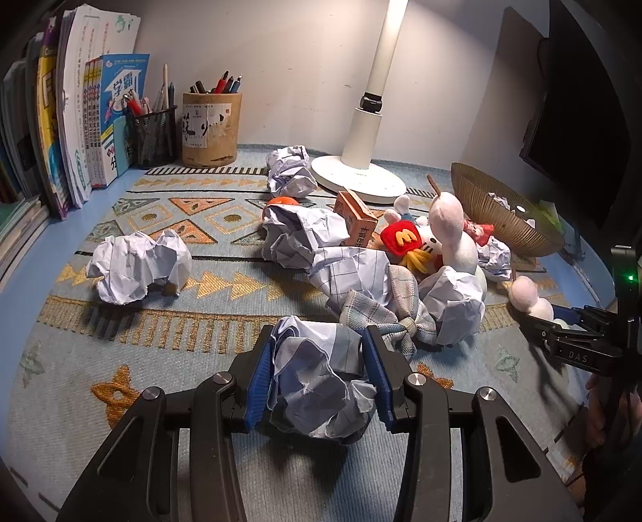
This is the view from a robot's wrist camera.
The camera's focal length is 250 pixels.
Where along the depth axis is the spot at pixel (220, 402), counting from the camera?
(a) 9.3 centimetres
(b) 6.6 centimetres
b

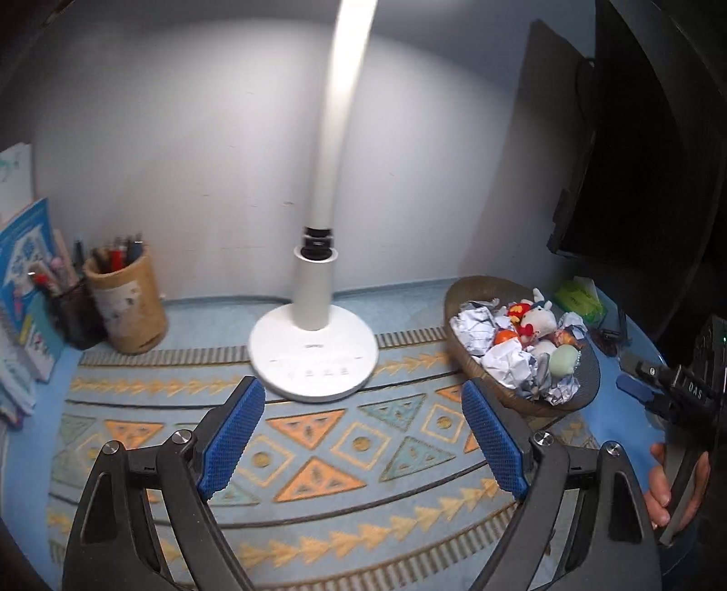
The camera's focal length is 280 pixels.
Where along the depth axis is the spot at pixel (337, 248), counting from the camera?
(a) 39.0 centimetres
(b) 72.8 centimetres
a

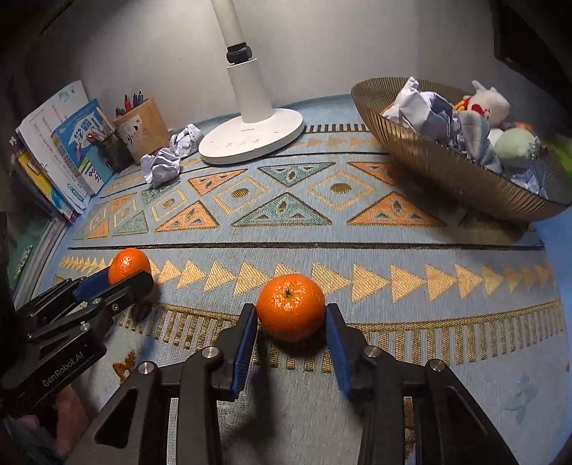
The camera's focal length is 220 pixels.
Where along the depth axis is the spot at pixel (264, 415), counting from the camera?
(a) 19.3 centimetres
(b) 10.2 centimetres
b

